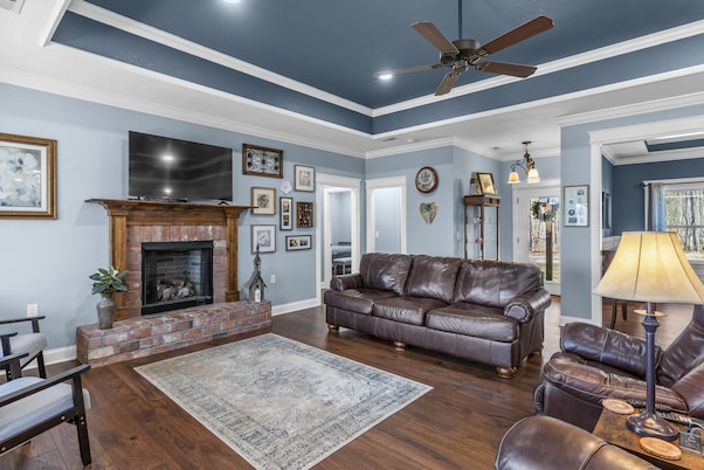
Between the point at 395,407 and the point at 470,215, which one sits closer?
the point at 395,407

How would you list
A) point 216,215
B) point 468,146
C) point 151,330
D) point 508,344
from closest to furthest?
point 508,344
point 151,330
point 216,215
point 468,146

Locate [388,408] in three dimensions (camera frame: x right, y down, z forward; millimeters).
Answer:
(266, 1248, 2701)

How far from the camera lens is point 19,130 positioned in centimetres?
343

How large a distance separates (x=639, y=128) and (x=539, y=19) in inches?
115

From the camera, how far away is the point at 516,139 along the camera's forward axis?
20.1ft

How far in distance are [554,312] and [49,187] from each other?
6468 mm

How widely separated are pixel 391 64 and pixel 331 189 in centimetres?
400

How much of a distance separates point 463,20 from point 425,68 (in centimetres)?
79

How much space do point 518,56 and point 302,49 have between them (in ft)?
7.64

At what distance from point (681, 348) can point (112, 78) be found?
4.78 meters

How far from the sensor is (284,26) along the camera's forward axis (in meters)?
3.38

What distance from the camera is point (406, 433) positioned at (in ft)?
7.86

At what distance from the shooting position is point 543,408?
6.97 feet

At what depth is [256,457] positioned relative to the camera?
2.14 metres

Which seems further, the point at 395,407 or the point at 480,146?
the point at 480,146

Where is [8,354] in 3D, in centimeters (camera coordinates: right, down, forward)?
(-234, 82, 256)

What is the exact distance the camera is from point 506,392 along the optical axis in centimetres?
298

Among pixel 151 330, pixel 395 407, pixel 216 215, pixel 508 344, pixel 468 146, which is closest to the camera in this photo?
pixel 395 407

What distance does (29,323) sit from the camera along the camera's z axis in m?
3.48

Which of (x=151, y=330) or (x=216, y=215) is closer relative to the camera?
(x=151, y=330)

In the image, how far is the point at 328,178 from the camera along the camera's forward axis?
6326mm

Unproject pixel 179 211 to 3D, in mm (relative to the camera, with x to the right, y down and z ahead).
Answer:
(-2027, -282, 4392)
